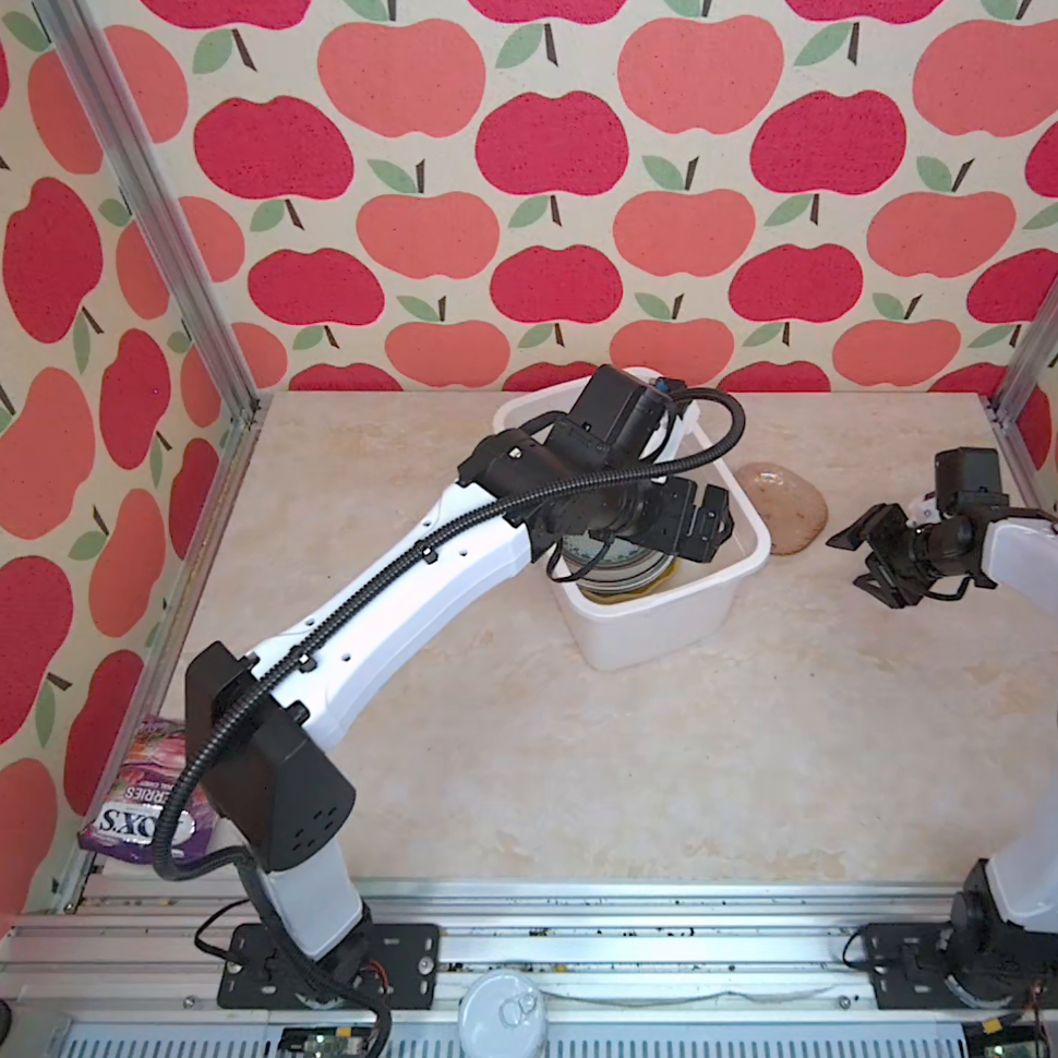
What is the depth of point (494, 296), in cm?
113.5
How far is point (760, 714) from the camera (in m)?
0.92
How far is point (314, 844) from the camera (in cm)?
48.8
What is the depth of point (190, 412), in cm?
111.5
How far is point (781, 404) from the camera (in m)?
1.23
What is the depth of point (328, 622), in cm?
46.4
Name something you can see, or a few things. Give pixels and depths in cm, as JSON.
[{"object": "white round cap", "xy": [503, 1012], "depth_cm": 68.2}]
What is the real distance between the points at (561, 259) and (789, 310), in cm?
34.0
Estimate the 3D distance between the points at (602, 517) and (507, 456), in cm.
10.9
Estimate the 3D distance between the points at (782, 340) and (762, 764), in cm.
61.6
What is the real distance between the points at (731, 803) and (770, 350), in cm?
65.5
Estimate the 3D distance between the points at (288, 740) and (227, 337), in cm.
90.1
